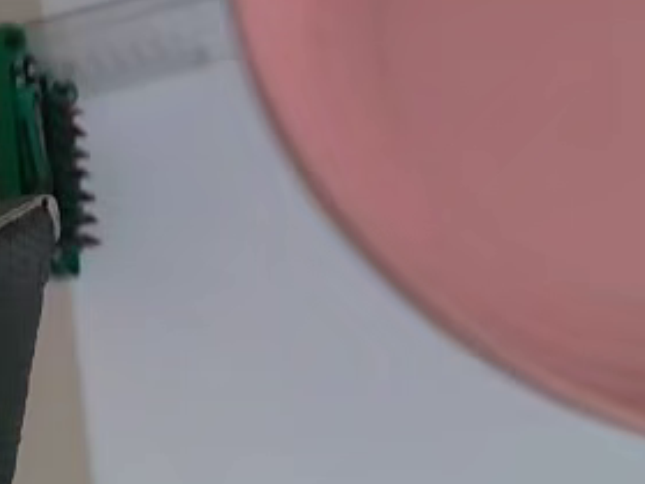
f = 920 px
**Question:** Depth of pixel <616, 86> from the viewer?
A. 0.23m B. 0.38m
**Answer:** A

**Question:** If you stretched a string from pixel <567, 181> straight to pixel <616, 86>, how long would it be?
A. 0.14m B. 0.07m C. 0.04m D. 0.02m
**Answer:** C

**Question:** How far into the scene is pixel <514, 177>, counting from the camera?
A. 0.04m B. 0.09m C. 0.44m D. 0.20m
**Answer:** D

